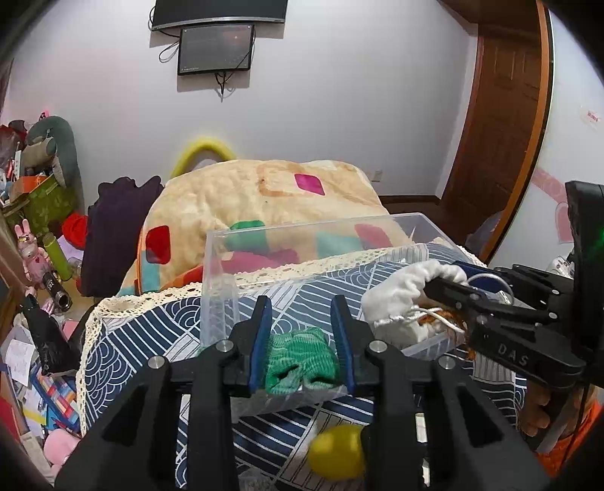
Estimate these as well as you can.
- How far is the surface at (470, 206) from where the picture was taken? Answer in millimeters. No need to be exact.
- 1672mm
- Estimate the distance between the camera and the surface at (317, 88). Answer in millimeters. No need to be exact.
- 1175mm
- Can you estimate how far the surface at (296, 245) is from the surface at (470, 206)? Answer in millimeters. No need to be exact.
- 2109mm
